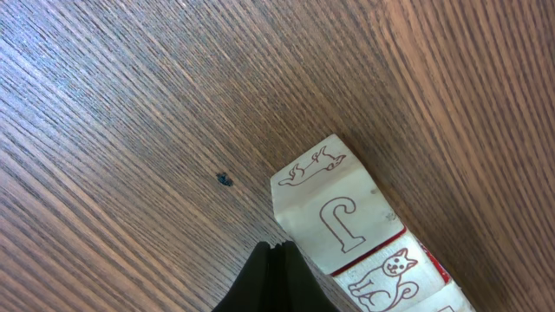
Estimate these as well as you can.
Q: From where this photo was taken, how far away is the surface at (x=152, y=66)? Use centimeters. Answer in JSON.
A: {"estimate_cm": 9.4}
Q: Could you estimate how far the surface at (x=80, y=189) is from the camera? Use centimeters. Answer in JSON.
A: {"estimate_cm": 10.8}
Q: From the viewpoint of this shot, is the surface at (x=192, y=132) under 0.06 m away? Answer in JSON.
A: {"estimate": false}
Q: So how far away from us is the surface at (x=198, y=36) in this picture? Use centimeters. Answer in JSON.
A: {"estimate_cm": 9.1}
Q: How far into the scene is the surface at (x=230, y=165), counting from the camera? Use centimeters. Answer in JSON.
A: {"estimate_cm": 10.8}
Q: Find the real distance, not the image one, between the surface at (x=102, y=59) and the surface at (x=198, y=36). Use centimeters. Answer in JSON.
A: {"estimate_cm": 3.3}
